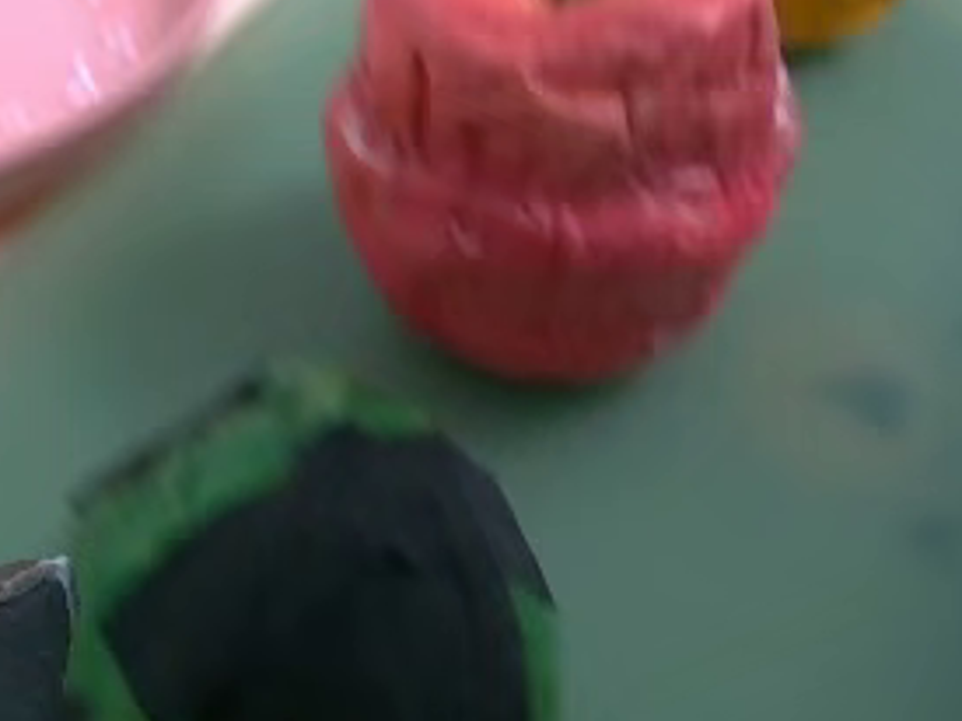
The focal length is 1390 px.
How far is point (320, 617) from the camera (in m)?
0.14
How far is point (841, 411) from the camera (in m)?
0.24
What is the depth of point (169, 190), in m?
0.27
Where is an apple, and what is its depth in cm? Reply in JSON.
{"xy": [557, 124], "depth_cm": 19.2}
